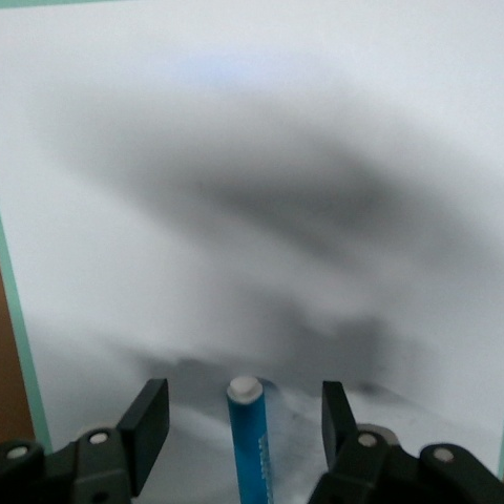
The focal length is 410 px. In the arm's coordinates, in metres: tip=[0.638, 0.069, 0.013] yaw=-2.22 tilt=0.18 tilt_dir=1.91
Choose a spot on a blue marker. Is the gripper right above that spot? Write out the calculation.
Blue marker: pixel (248, 446)
Where the gripper would land: (249, 395)
Gap right in the image: about -0.001 m
Gap up in the image: about -0.023 m
Image right, in the arm's axes = (cos(yaw), sin(yaw)) = (cos(-2.22), sin(-2.22)) = (-0.605, -0.797)
Image up, in the arm's axes = (-sin(yaw), cos(yaw)) = (0.797, -0.605)
Move = gap right * image right + gap up * image up = -0.001 * (-0.605, -0.797) + (-0.023) * (0.797, -0.605) = (-0.018, 0.015) m
Goal = tip + move = (0.638, 0.069) + (-0.018, 0.015) = (0.620, 0.084) m
Length of the move = sqrt((-0.018)^2 + 0.015^2) = 0.023 m
Lined up (within 0.02 m)? 0.023 >= 0.02, so no
